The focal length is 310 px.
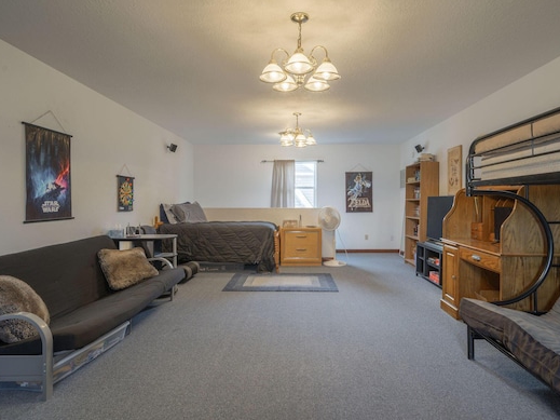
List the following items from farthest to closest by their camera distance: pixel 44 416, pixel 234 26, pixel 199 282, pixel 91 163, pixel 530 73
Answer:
pixel 199 282
pixel 91 163
pixel 530 73
pixel 234 26
pixel 44 416

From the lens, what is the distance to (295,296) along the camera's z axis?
381cm

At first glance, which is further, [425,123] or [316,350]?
[425,123]

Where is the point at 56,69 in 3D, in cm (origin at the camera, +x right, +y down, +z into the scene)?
(-215, -136, 307)

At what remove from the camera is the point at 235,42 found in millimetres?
2442

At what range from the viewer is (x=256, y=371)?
7.10 ft

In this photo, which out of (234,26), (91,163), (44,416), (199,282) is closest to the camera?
(44,416)

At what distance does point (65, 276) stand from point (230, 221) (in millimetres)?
3537

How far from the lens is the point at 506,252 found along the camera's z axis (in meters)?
2.37

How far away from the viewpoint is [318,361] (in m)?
2.28

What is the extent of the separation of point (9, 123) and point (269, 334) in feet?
9.10

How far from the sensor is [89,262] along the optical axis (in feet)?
9.83

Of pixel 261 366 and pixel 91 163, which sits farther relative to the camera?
pixel 91 163

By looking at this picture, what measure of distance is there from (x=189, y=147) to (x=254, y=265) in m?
3.20

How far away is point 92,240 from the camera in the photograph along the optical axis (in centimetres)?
324

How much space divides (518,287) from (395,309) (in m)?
1.22

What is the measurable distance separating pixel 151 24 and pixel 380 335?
3034 mm

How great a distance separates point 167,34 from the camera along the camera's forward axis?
2.34 m

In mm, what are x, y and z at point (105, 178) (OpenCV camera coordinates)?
(-2138, -389, 3914)

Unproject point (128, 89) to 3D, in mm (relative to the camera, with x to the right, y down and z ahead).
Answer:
(-1705, -1375, 3573)

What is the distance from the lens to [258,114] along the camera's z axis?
180 inches

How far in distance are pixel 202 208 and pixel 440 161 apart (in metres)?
4.71
